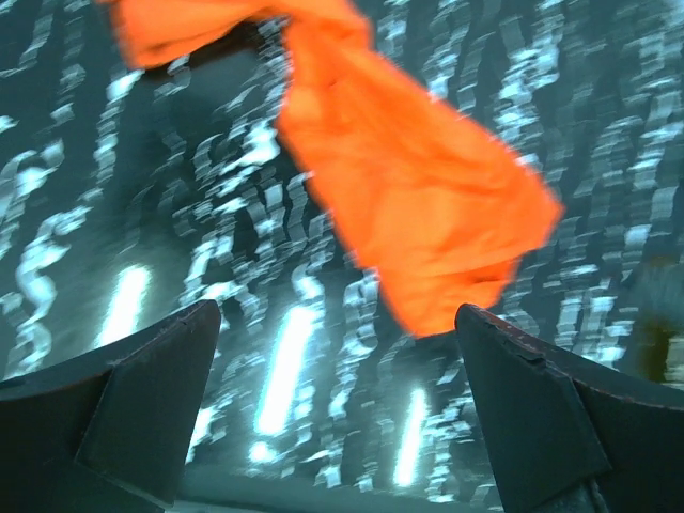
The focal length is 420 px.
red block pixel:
not found
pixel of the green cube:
not in frame
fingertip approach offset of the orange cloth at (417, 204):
9 inches
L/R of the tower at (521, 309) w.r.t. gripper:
not in frame
